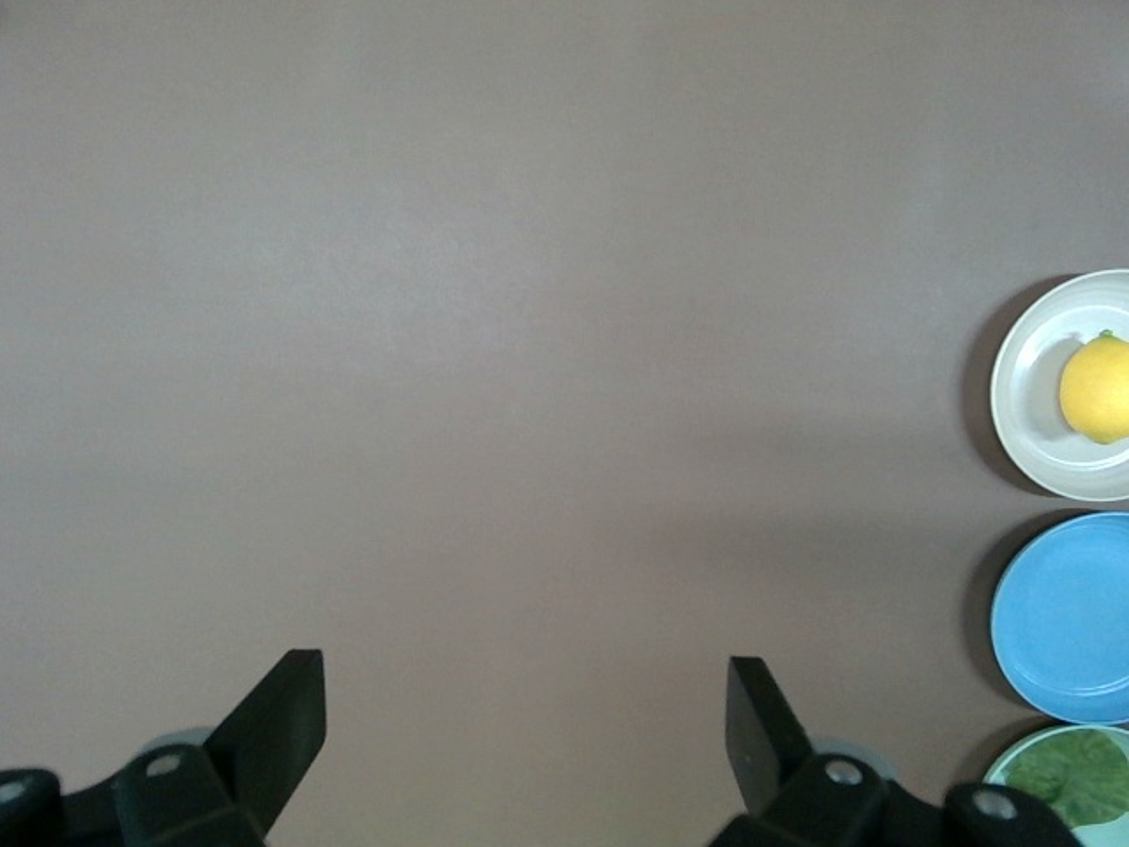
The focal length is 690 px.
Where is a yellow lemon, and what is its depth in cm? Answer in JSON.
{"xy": [1096, 374], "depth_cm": 54.6}
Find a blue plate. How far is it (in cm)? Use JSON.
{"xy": [1061, 607], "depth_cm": 61.1}
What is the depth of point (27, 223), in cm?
60.5
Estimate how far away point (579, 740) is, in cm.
64.4
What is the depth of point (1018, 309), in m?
0.592
